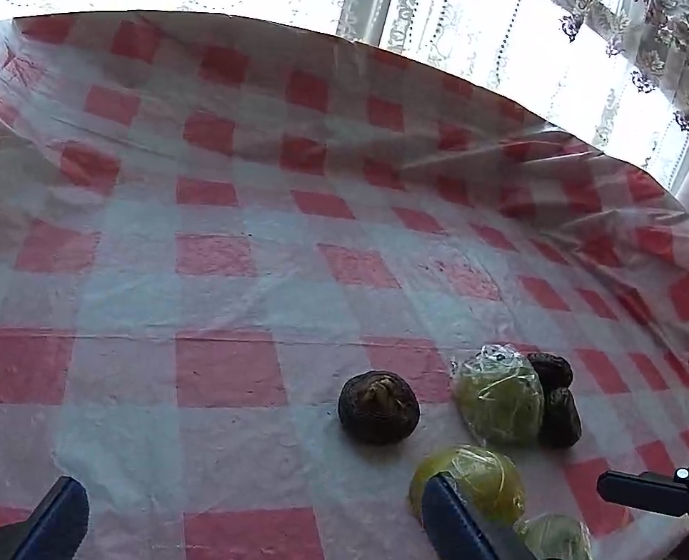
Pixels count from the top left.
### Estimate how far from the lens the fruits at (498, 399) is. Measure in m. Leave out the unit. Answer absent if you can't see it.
0.234

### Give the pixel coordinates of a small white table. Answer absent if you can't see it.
absent

